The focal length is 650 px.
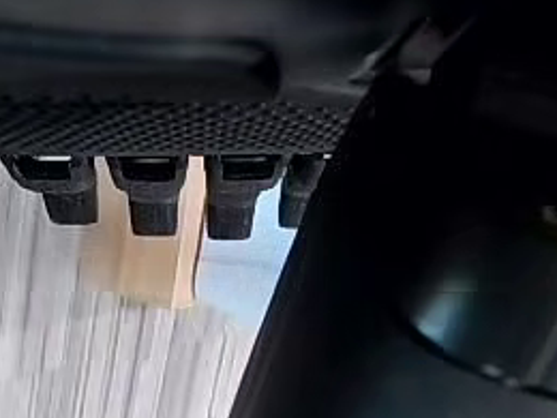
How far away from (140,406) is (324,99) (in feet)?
4.398

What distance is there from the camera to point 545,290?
6.0 cm

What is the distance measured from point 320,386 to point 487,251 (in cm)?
2.2

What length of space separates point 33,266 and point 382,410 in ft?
3.160

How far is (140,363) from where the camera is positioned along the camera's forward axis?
127.4 centimetres

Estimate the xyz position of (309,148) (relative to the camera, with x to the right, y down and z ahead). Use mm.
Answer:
(5, -9, 109)

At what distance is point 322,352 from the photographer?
0.068m

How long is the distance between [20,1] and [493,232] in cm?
4.6

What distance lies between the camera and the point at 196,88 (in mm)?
69

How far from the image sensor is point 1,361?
3.038 feet

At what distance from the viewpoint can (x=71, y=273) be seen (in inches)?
40.70

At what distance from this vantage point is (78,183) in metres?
0.161

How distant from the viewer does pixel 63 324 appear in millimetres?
1040

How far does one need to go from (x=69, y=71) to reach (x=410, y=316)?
0.041 m

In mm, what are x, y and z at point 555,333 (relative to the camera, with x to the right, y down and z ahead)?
(25, 11, 61)

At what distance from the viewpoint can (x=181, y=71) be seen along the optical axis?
6.5 centimetres

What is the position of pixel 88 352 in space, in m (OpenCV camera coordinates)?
(-0.336, 0.257, 1.114)

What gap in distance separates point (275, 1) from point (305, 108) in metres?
0.029
